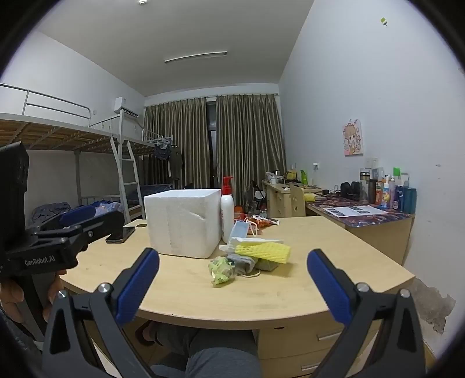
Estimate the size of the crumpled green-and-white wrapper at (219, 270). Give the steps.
Actual size ≈ 5.0 cm
Edge pixels: (210, 273), (234, 266)
Size in the image = √((234 − 210)² + (273 − 266)²) = 25 px
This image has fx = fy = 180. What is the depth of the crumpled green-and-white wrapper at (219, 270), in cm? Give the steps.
Depth = focal length × actual size ÷ size in the image = 180 × 5.0 ÷ 25 = 36.0 cm
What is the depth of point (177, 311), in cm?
23.9
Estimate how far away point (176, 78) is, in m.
3.173
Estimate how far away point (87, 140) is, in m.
1.574
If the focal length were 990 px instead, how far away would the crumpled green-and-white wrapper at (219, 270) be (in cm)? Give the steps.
Depth = focal length × actual size ÷ size in the image = 990 × 5.0 ÷ 25 = 198.0 cm
